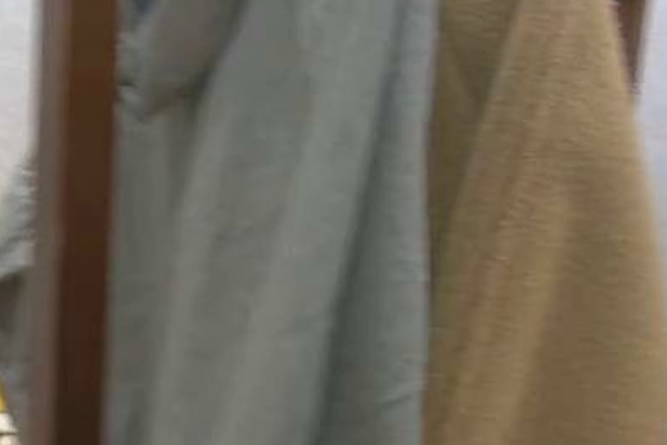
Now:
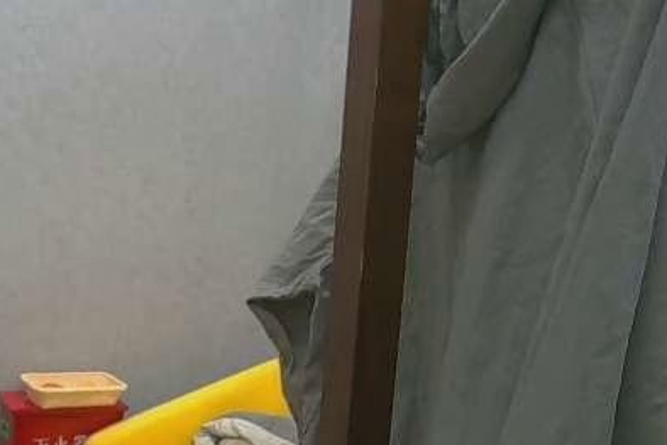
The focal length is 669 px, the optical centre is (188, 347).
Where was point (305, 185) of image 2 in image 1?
hidden
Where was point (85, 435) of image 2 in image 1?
out of view
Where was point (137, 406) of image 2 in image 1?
out of view
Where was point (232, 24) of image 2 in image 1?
out of view
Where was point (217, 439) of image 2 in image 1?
out of view
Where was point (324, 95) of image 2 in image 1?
hidden
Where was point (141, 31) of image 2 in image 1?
out of view
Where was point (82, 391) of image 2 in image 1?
out of view
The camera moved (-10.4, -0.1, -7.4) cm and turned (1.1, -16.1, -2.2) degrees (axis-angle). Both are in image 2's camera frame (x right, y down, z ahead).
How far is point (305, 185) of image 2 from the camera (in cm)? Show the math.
Same point in image 1: hidden, so can't triangulate
Depth ≈ 244.7 cm
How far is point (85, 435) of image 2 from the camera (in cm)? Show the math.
Same point in image 1: out of view, so can't triangulate
Depth ≈ 198.8 cm
